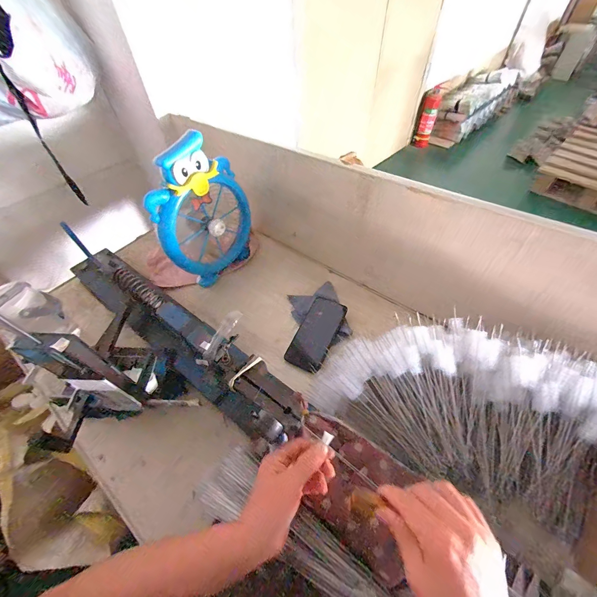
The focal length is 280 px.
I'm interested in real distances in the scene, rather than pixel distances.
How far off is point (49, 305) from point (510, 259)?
0.850 metres

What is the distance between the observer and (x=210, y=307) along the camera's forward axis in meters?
0.700

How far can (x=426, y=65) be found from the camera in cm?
210.2

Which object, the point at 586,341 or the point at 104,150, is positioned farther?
the point at 104,150

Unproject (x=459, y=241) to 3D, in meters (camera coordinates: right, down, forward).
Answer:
(0.271, -0.096, 0.480)

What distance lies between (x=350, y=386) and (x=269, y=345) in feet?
0.693

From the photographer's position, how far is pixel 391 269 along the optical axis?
0.606 m

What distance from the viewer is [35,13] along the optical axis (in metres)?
0.558

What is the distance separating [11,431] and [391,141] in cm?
283.9

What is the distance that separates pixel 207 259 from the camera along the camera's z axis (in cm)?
69.4

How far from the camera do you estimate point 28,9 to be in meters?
0.542

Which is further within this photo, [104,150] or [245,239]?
[104,150]

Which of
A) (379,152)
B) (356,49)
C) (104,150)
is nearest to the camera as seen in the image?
(104,150)

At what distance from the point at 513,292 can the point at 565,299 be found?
0.209 ft

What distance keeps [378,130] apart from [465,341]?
2.310 meters

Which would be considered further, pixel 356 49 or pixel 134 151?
pixel 356 49

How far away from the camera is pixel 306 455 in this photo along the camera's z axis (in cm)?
33.2

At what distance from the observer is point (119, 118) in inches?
36.88

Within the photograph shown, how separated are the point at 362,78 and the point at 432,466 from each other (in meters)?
2.197

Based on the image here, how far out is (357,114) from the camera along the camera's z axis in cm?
203.4

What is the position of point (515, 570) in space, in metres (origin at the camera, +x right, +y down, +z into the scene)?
(0.260, 0.325, 0.340)

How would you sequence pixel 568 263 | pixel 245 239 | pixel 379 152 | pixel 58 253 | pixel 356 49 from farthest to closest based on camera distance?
1. pixel 379 152
2. pixel 356 49
3. pixel 58 253
4. pixel 245 239
5. pixel 568 263

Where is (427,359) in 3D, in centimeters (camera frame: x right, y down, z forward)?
(18.5, 8.7, 40.9)
